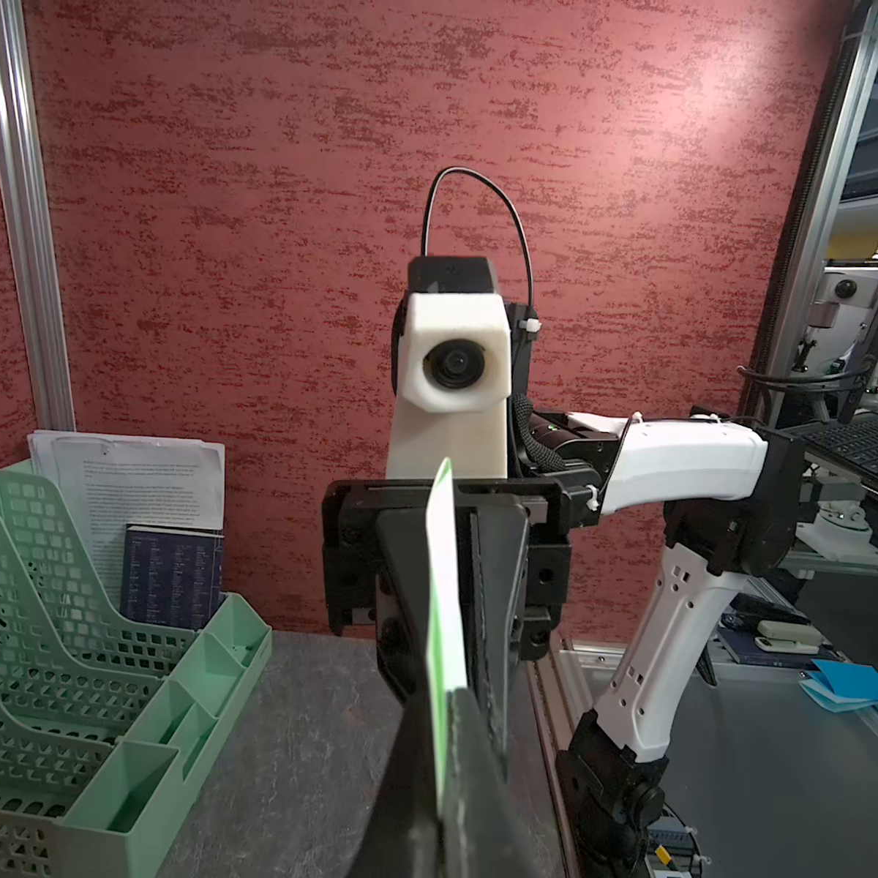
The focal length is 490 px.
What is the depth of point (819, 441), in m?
0.658
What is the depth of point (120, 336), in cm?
70.1
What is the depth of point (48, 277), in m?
0.664
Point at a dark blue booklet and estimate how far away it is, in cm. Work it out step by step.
Pixel: (170, 556)
Opposite edges: (168, 625), (176, 527)
Span in pixels = sqrt((176 - 168)^2 + (625 - 527)^2) = 98 px
Actual span: about 12.9 cm
Distance = focal length * actual span / span in pixels = 490 * 12.9 / 98 = 64.5 cm
